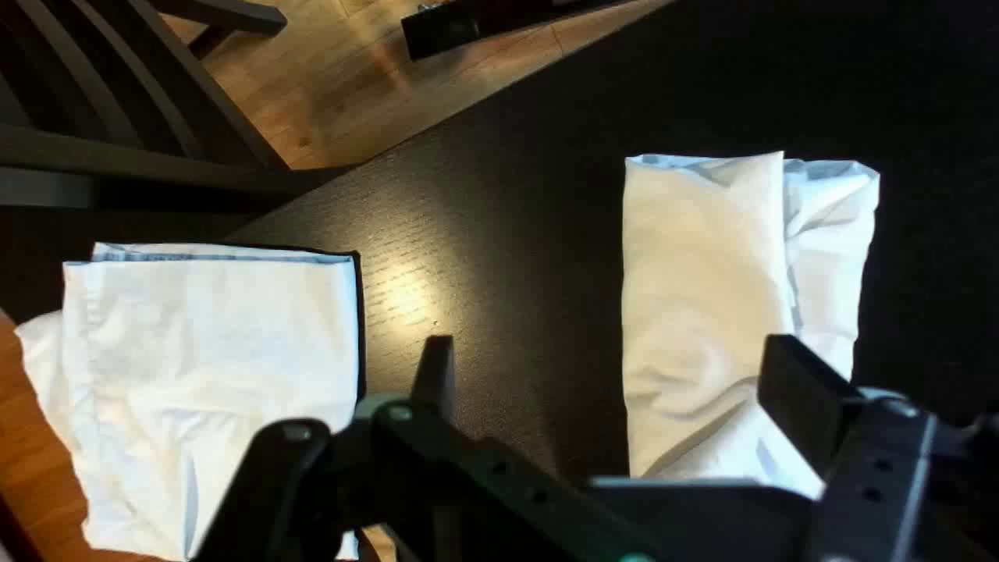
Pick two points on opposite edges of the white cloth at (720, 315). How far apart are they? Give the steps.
Real size ≈ 15.8 cm
Opposite edges: (622, 304), (856, 332)
Apparent size = √((856 − 622)² + (332 − 304)²) = 236 px
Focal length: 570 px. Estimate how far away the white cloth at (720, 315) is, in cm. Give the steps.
Distance = focal length × real size ÷ apparent size = 570 × 15.8 ÷ 236 = 38.2 cm
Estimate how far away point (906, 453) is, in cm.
9.5
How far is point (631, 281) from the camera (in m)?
0.409
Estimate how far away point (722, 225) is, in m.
0.369
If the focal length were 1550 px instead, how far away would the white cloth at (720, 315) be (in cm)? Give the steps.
Distance = focal length × real size ÷ apparent size = 1550 × 15.8 ÷ 236 = 103.8 cm
